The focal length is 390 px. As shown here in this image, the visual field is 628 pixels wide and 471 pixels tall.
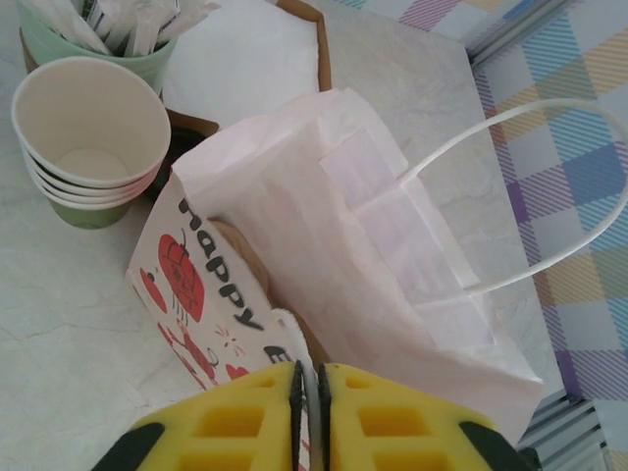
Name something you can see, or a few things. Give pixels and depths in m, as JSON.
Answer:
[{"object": "pale-green cup", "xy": [147, 64], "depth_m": 0.278}]

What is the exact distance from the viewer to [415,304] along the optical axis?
9.87 inches

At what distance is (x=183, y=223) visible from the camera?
18.2cm

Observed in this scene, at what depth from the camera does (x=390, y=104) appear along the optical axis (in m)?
0.64

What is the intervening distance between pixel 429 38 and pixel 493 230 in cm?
39.4

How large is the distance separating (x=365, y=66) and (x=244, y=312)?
1.839 ft

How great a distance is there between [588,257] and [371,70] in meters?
0.52

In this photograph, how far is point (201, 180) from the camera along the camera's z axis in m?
0.17

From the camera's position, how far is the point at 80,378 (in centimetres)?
32.9

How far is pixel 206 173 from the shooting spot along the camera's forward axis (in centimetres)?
17.4

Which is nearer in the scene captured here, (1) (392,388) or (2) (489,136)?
(1) (392,388)

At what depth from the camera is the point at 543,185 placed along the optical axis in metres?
0.77

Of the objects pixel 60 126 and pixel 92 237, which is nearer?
pixel 60 126

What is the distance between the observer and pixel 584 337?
71.4 centimetres

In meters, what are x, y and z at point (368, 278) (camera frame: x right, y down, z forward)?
(0.042, 0.029, 0.272)

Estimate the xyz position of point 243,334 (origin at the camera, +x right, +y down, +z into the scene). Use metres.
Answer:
(-0.034, 0.051, 0.200)

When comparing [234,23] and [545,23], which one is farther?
[545,23]

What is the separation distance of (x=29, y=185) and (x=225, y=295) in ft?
0.90
